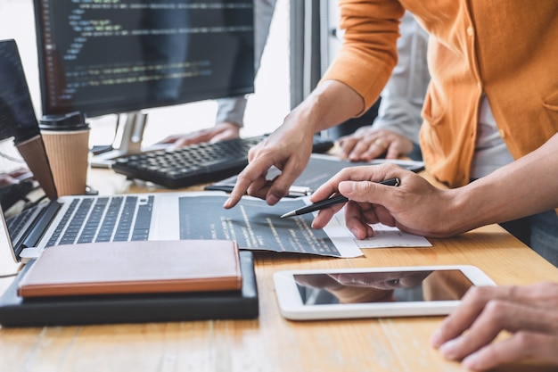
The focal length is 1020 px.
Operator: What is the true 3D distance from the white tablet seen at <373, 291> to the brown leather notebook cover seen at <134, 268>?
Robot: approx. 228 millimeters
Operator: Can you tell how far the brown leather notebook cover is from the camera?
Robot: approx. 952 millimeters
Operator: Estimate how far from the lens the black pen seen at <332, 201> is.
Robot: approx. 1156 millimeters
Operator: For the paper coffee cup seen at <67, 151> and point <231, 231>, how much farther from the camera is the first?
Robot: approx. 192 millimeters
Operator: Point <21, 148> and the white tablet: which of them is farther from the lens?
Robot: point <21, 148>
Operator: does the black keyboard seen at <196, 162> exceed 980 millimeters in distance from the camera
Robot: yes
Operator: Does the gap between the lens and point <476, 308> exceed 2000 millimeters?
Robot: no
